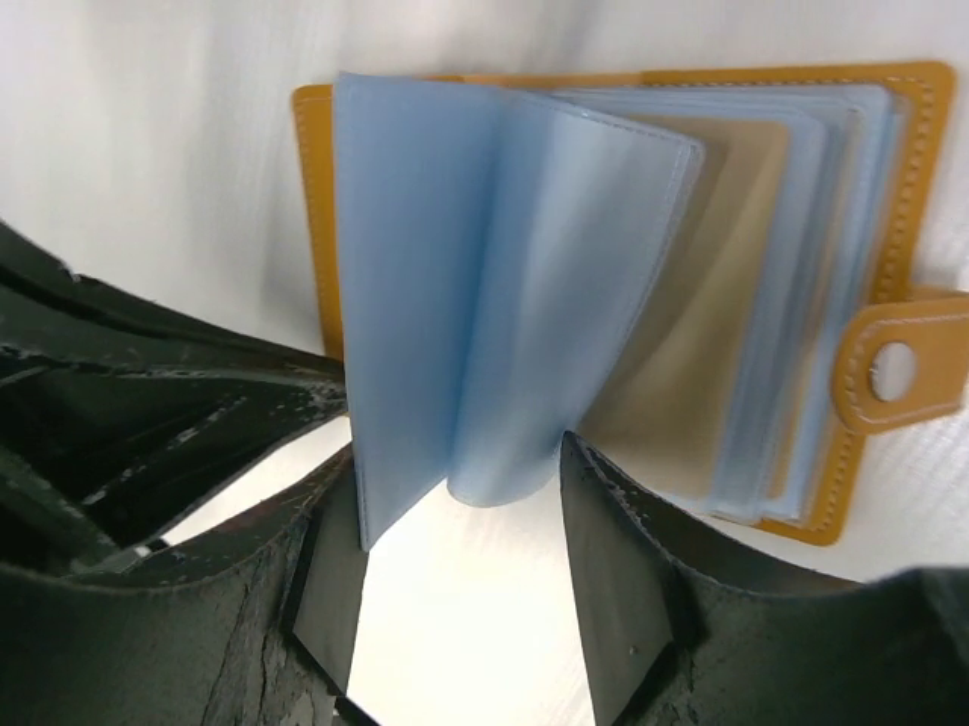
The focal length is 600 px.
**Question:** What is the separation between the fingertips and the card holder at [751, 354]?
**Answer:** 7.1 cm

